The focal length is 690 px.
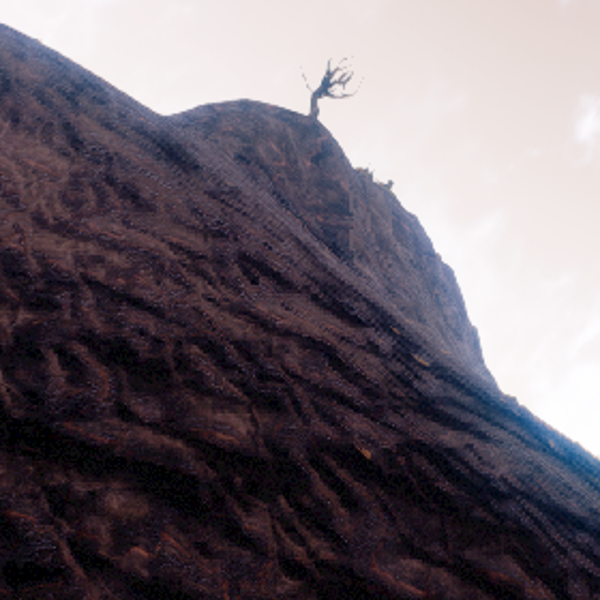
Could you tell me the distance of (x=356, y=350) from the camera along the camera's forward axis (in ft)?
34.2

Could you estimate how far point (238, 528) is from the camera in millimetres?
5858

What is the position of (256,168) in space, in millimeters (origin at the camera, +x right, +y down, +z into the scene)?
(-1610, -4867, 24911)

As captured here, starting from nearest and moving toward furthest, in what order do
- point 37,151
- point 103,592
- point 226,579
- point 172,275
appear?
point 103,592 < point 226,579 < point 172,275 < point 37,151

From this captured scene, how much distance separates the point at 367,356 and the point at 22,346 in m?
4.98

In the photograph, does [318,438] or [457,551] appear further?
[318,438]

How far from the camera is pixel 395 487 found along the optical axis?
732 cm

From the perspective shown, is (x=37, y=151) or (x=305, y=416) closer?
(x=305, y=416)

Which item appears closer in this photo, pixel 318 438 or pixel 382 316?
pixel 318 438

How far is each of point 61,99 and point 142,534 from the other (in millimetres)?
12128

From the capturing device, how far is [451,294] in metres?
34.0

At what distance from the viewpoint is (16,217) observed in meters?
10.2

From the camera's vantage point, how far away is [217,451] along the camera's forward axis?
6.79 metres

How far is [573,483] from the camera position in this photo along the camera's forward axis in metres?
9.29

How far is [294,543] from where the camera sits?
19.5 ft

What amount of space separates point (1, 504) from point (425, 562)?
364cm

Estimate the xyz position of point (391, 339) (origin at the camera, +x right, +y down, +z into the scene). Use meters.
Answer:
(1.55, 0.66, 11.75)

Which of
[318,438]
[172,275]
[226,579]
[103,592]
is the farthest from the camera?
[172,275]

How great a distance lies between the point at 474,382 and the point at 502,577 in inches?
225

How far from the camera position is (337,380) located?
30.0 feet

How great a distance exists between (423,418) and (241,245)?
493 centimetres

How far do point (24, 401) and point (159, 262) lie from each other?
13.8ft

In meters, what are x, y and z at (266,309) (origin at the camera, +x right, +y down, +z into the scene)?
(-0.50, 0.13, 10.37)
